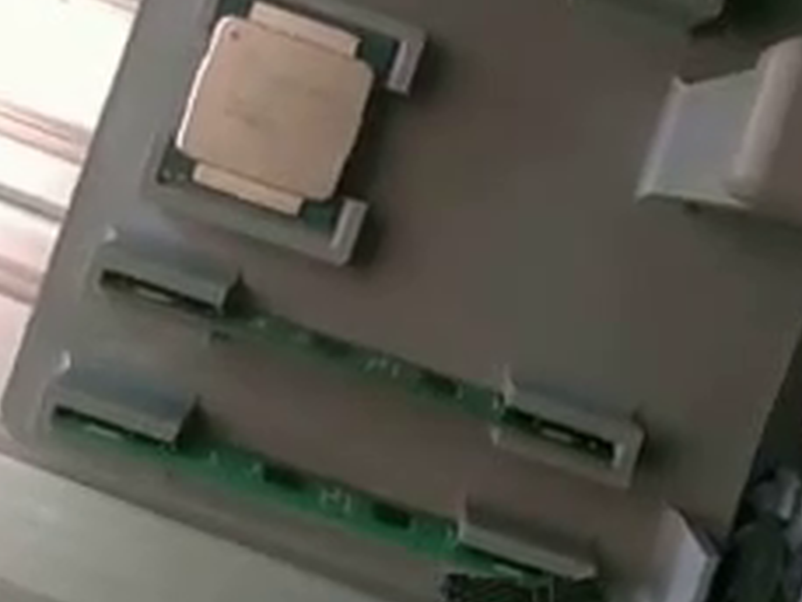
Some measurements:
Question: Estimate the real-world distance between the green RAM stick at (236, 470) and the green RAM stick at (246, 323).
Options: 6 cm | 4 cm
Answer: 4 cm

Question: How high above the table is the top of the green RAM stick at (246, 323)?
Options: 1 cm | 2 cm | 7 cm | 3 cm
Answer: 3 cm

